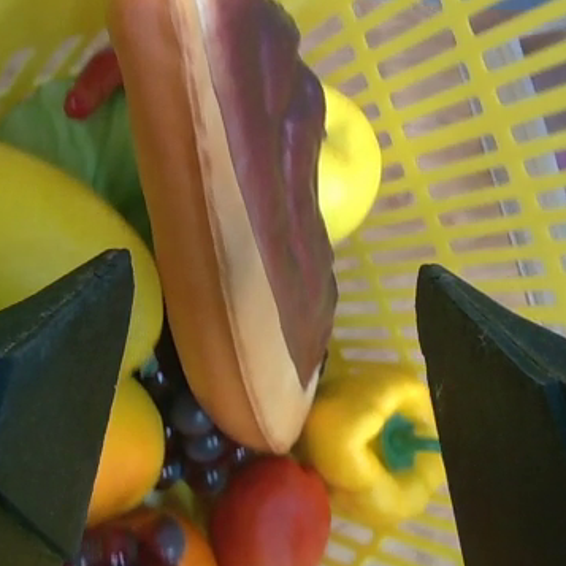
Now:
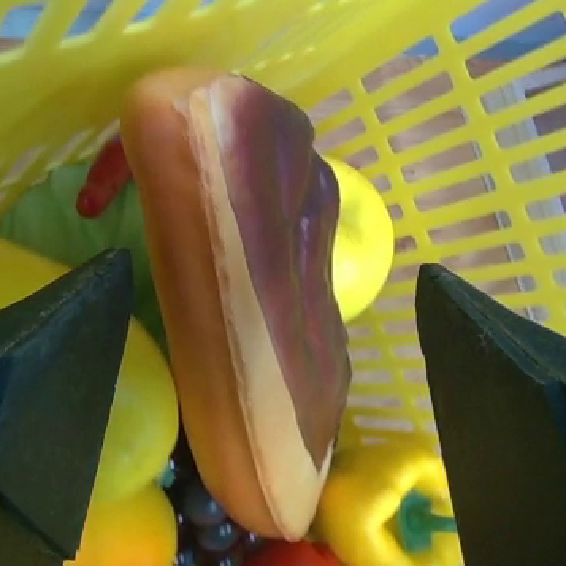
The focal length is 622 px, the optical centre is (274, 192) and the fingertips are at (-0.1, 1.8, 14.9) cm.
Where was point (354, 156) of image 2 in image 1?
[346, 83]
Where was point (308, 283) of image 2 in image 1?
[293, 188]
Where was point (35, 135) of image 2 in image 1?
[24, 34]
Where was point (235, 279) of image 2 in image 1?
[217, 167]
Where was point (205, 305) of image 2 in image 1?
[188, 190]
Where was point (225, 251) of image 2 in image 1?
[207, 133]
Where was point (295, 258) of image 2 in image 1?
[279, 158]
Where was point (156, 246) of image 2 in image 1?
[139, 126]
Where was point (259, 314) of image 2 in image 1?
[242, 209]
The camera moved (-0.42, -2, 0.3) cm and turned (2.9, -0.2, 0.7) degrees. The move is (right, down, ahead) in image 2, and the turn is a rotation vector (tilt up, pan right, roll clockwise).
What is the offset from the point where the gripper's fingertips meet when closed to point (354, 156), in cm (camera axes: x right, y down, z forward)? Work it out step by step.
Match in image 1: (346, 83)
Lens distortion: small
Without the rotation = (346, 83) rotated by (-2.9, 0.2, -0.7) degrees = (347, 114)
Disparity in y = 114 − 156 = -42 px
Pixels from centre = 114 − 192 = -78 px
Depth = (focal length × move down − pixels from centre × move ahead) / disparity = (622 × (-2) − (-78) × 0.3) / (-42) = (-1244 − (-23.4)) / (-42) = -1220.6 / (-42) = 29.1 cm
Right of the camera = (x − centre x) × depth / focal length = (354 − 274) × 29.1 / 622 = 3.7 cm
Down from the camera = (y − centre y) × depth / focal length = (156 − 192) × 29.1 / 622 = -1.7 cm
Offset = (right, down, depth) − fingertips = (3.7, -1.7, 29.1) − (-0.1, 1.8, 14.9) = (3.8, -3.5, 14.2) cm
Would closing now pinch that exact spot? no
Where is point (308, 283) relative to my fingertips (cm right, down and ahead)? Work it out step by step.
Match in image 1: (293, 188)
Lens distortion: small
Without the rotation = (293, 188) rotated by (-2.9, 0.2, -0.7) degrees = (295, 219)
Disparity in y = 219 − 283 = -64 px
Pixels from centre = 219 − 192 = 27 px
Depth = (focal length × move down − pixels from centre × move ahead) / disparity = (622 × (-2) − 27 × 0.3) / (-64) = (-1244 − 8.1) / (-64) = -1252.1 / (-64) = 19.6 cm
Right of the camera = (x − centre x) × depth / focal length = (308 − 274) × 19.6 / 622 = 1.1 cm
Down from the camera = (y − centre y) × depth / focal length = (283 − 192) × 19.6 / 622 = 2.9 cm
Offset = (right, down, depth) − fingertips = (1.1, 2.9, 19.6) − (-0.1, 1.8, 14.9) = (1.2, 1.1, 4.7) cm
Would closing now pinch that exact spot? no
